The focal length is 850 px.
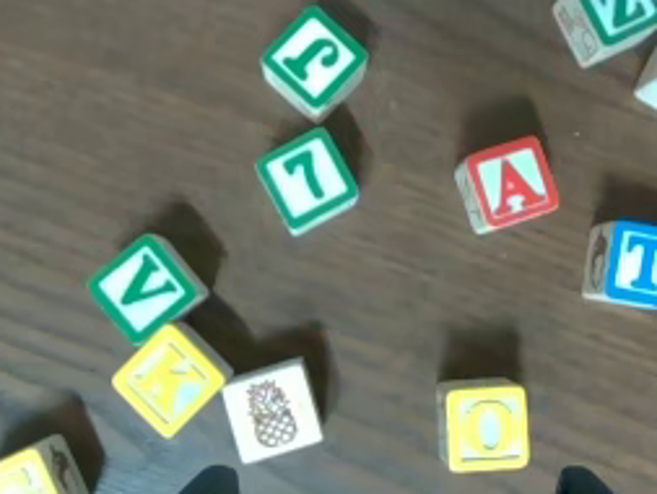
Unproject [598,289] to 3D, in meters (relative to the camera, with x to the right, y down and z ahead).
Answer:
(0.106, 0.017, 0.325)

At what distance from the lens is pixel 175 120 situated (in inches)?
13.67

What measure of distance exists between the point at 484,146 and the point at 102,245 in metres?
0.160

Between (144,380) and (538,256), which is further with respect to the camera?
(538,256)

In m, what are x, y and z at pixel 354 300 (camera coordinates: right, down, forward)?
(0.011, 0.021, 0.343)

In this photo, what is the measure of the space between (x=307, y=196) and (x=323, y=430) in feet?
0.313

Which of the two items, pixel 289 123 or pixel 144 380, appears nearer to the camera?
pixel 144 380

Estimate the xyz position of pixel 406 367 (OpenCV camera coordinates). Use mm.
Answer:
(32, 49, 342)

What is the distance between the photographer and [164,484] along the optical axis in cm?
33.9

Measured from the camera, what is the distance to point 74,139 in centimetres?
34.7

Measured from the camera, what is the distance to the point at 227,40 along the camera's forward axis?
0.349 m

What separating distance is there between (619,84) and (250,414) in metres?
0.203

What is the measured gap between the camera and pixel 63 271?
0.344 metres

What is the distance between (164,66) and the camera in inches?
13.72

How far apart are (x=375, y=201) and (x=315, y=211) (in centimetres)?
3.9

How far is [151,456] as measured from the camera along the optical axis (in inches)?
13.38

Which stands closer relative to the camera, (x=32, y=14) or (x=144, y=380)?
(x=144, y=380)

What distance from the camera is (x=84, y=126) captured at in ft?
1.139

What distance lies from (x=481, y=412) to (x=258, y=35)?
17.6cm

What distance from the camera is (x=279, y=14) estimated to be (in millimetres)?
350

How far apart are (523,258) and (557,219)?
0.022 metres
